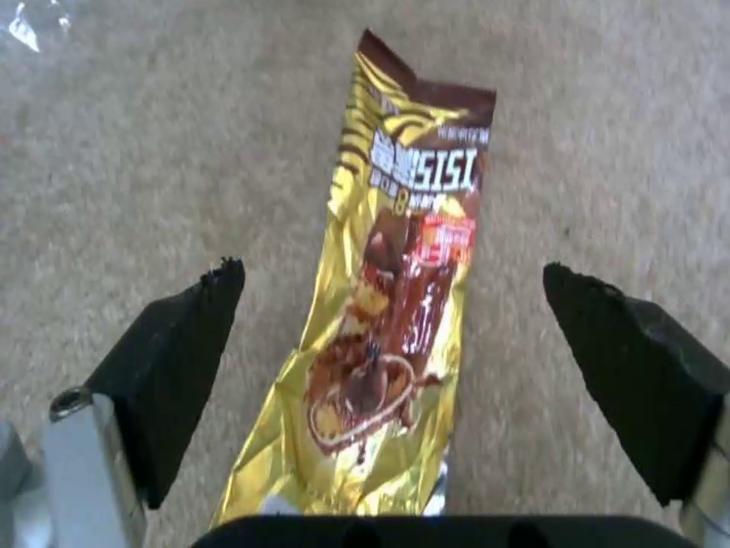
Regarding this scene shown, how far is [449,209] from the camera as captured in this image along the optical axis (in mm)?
183

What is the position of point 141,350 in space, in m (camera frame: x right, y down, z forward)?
(-0.047, 0.012, 0.077)

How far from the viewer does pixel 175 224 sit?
0.625ft

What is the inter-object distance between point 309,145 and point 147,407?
16.7 centimetres

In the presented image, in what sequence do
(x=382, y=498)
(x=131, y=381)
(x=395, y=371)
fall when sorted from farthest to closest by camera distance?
(x=395, y=371) → (x=382, y=498) → (x=131, y=381)

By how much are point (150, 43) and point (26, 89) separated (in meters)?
0.072

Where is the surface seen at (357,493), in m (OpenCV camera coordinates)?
(-0.003, 0.057, 0.130)

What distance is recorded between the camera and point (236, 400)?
0.156 meters

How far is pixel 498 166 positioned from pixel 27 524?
0.227 m

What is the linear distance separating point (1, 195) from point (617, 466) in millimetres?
309

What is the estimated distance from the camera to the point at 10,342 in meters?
0.160

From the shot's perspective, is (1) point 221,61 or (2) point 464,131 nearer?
(2) point 464,131

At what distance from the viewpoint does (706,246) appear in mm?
211

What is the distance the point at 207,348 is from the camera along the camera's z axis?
0.096m

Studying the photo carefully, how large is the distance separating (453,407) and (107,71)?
254 millimetres

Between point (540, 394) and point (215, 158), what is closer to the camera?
point (540, 394)

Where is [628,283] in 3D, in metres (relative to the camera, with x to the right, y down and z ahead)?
(0.139, 0.003, 0.196)

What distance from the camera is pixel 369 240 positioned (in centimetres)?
16.7

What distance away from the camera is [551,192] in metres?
0.219

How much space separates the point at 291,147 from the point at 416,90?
7.5 centimetres

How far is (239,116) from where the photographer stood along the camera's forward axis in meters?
0.225

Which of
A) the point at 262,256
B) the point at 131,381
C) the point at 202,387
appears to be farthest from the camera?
the point at 262,256

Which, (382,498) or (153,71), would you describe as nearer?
(382,498)
